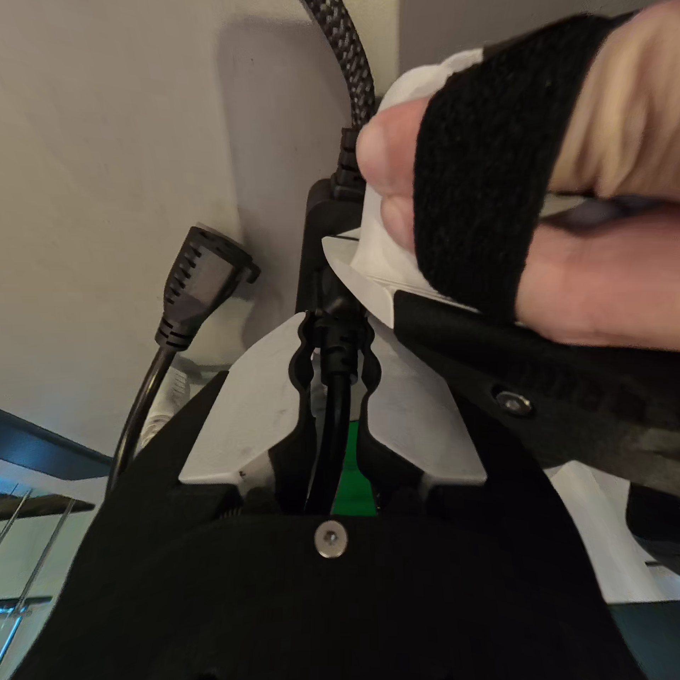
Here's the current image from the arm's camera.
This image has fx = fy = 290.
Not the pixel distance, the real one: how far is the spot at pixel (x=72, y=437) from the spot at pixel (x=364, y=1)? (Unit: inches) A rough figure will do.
~16 in
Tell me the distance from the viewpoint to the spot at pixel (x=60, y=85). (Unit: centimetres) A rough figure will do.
Maybe 10 cm.
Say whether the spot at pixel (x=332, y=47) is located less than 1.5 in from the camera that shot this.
No.
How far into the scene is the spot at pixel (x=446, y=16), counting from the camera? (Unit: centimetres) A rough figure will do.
I'd say 9 cm.
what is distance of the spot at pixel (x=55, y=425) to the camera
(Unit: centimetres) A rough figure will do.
The spot at pixel (x=55, y=425) sits about 28 cm away.
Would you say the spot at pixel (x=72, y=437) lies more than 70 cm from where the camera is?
No.
